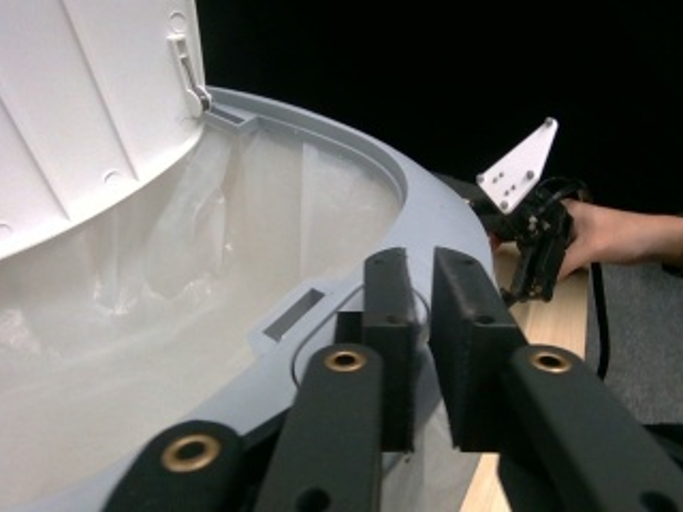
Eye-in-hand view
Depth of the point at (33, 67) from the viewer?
17.1 cm
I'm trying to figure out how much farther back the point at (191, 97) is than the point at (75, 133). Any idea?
3.1 cm
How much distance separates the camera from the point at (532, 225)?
39.9 cm
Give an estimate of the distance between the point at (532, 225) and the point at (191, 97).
30.3 cm
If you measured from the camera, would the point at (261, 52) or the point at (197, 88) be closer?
the point at (197, 88)
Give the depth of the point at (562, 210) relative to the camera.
39.3 cm
